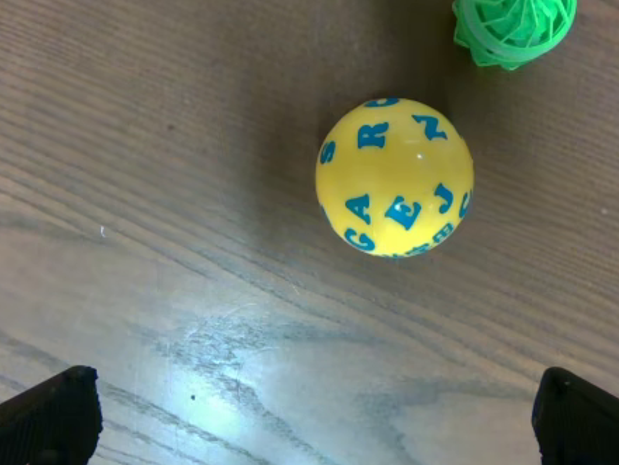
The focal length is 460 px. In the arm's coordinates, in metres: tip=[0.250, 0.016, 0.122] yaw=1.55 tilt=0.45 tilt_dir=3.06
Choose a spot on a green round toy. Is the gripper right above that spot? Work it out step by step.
Green round toy: at (514, 11)
Where the gripper would land: (301, 296)
Gap right in the image ≈ 0.093 m
Gap up in the image ≈ 0.130 m
Image right, in the arm's axes = (cos(yaw), sin(yaw)) = (cos(1.55), sin(1.55)) = (0.021, 1.000)
Image up, in the arm's axes = (-sin(yaw), cos(yaw)) = (-1.000, 0.021)
Move = gap right × image right + gap up × image up = 0.093 × (0.021, 1.000) + 0.130 × (-1.000, 0.021) = (-0.128, 0.096) m
New position = tip + move = (0.250, 0.016) + (-0.128, 0.096) = (0.122, 0.112) m
Length of the move = √((-0.128)² + 0.096²) = 0.160 m
Lined up (within 0.02 m)? 0.160 ≥ 0.02, so no
